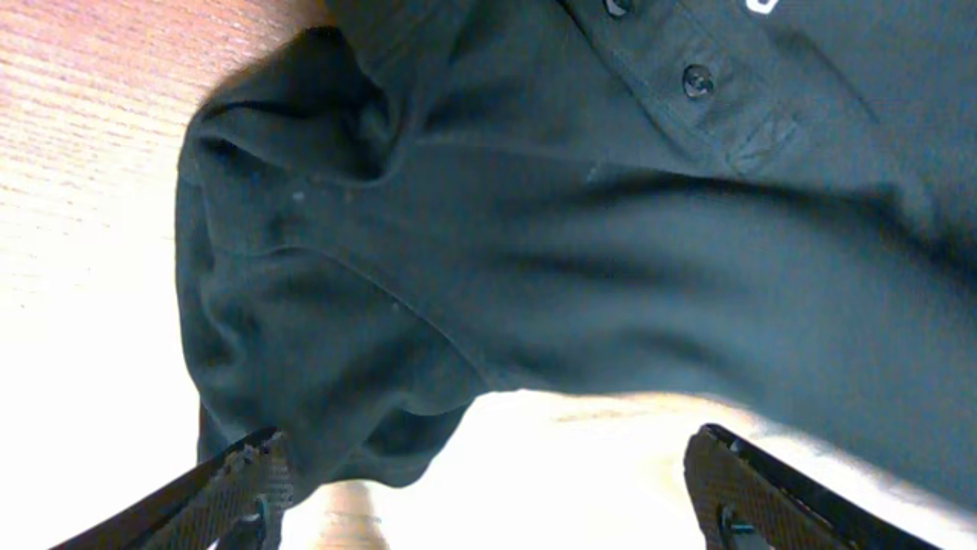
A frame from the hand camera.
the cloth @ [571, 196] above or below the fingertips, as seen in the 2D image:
Above
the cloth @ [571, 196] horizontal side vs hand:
Right
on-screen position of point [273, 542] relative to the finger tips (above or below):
Below
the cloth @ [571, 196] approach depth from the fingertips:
13 centimetres
